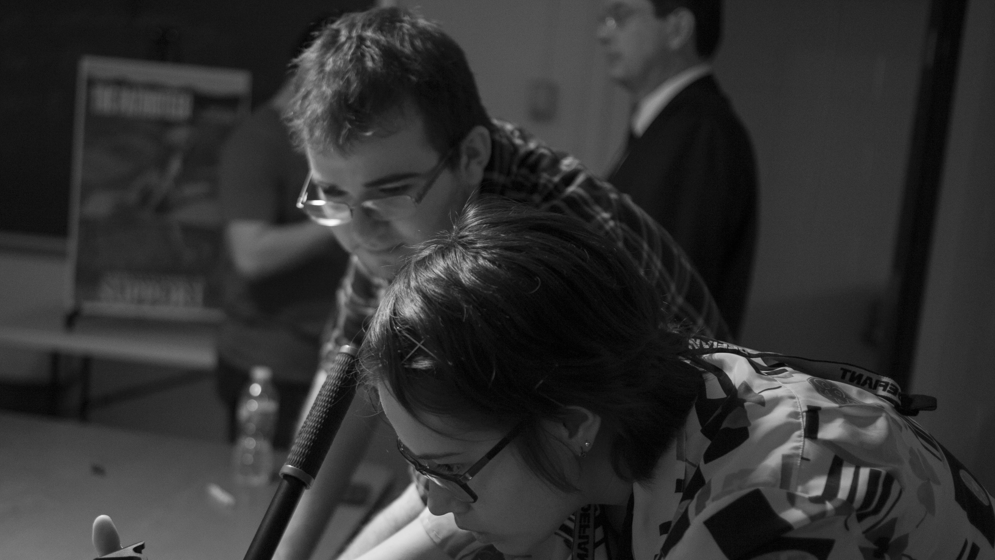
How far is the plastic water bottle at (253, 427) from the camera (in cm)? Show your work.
Edges: (262, 366), (249, 487)
True size: about 29.6 cm
Size in the image = sqrt((262 - 249)^2 + (487 - 366)^2) = 122 px
Focal length: about 1050 px
Distance from the camera = focal length * true size / size in the image = 1050 * 29.6 / 122 = 254.8 cm
